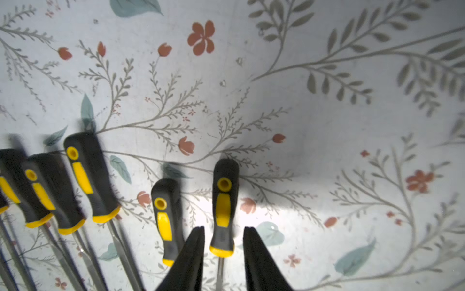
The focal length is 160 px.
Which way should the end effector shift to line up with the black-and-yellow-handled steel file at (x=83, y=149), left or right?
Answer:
left
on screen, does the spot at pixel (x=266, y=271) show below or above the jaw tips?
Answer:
below
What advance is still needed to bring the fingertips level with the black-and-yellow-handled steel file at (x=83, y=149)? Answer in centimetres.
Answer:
3
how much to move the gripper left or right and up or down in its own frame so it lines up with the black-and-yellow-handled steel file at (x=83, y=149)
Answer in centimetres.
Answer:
left 10, up 4
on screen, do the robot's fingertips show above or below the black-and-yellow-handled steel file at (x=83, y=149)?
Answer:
below
